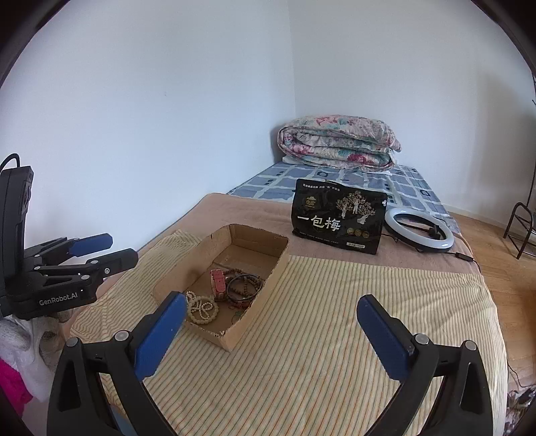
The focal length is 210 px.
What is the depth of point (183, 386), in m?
0.227
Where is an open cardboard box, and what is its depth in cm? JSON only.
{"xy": [278, 265], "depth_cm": 38.0}
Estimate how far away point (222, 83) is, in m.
0.683
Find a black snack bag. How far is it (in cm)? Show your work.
Position in the image: (338, 218)
Opposite edges: (331, 245), (343, 184)
Size in the image = sqrt((343 - 331)**2 + (245 - 184)**2) = 62 px
True size ~ 15.2 cm
Distance = focal length * true size / size in the image = 210 * 15.2 / 62 = 51.5 cm
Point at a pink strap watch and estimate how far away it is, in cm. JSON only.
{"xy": [218, 283], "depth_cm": 34.4}
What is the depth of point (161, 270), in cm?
44.4
